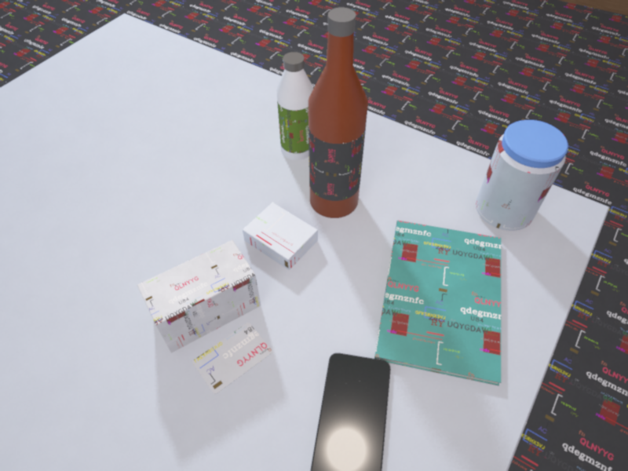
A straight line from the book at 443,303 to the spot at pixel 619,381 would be 1.031 meters long.
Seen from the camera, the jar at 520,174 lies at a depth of 0.647 meters.
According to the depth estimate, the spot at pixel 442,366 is 0.602 meters from the camera.
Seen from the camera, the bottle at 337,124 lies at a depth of 0.611 meters.
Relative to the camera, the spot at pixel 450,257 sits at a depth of 0.699 meters.
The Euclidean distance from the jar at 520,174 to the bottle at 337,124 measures 0.249 meters.
